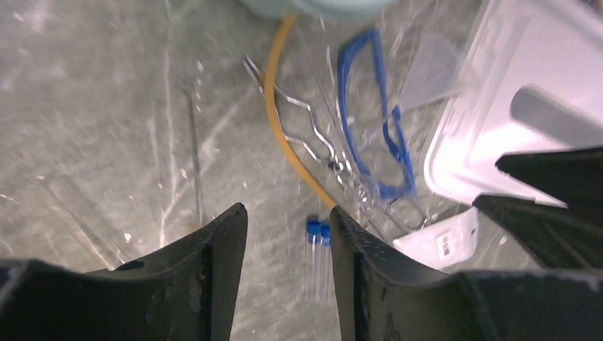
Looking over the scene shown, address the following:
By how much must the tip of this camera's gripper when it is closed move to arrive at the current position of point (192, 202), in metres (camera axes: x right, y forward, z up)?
(-0.081, 0.098, -0.007)

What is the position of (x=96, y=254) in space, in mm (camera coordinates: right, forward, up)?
(-160, 238, -64)

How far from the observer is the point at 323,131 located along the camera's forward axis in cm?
26.3

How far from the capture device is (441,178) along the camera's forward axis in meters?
0.29

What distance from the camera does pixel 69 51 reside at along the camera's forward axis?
0.20 m

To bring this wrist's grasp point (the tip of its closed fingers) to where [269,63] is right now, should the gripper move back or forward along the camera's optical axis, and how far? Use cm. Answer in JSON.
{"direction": "forward", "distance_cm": 7.6}

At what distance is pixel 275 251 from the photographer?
27.8 cm

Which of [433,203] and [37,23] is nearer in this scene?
[37,23]

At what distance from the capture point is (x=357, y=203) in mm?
288

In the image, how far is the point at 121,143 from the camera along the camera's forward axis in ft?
0.73

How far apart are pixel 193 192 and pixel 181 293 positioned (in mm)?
189

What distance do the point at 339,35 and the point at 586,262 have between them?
0.22 meters

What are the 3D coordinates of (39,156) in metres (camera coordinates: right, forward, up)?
(-0.183, 0.212, 0.011)

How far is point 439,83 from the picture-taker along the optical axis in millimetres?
281

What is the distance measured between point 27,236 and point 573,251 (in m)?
0.35

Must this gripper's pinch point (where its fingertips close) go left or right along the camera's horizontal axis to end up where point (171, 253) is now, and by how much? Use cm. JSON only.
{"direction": "left", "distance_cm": 3.0}

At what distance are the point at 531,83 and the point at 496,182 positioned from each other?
0.10 m

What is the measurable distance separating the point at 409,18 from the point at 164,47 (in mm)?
198

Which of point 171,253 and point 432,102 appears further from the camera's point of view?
point 432,102

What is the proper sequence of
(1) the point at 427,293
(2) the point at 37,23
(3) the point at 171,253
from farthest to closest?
(2) the point at 37,23 > (3) the point at 171,253 > (1) the point at 427,293

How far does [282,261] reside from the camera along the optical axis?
0.28 metres

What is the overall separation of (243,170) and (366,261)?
0.19 m

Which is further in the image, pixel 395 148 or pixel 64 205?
pixel 395 148

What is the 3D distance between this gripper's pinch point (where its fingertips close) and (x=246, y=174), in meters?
0.11

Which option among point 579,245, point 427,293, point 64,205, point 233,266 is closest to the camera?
point 427,293

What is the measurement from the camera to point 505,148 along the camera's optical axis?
0.30 metres

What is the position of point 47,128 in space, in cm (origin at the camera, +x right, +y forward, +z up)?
(-17.5, 20.9, 3.0)
